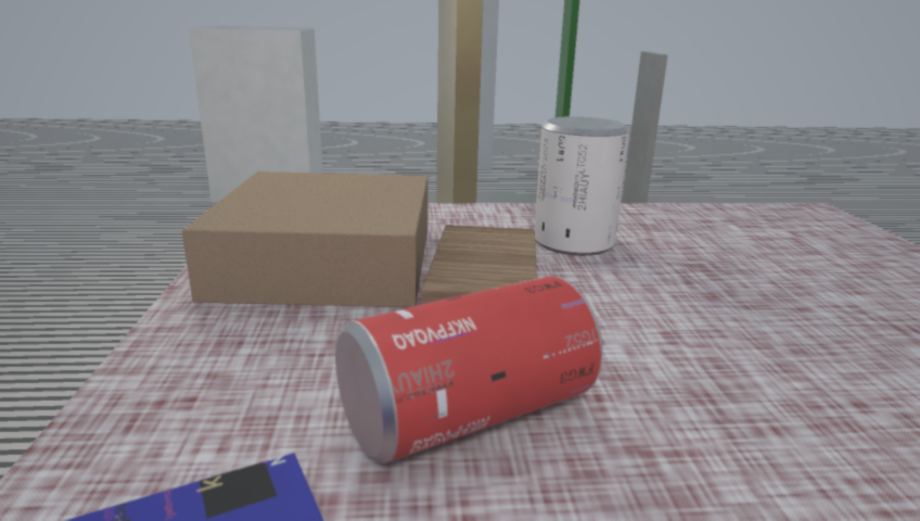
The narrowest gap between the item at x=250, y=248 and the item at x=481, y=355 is 9.3 cm.
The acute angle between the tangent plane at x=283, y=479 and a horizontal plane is 0 degrees.
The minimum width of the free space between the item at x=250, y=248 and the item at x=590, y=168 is 9.9 cm.
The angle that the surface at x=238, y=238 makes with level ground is 89 degrees.
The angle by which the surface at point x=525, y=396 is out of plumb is 10 degrees.
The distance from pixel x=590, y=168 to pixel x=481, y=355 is 27.8 cm.
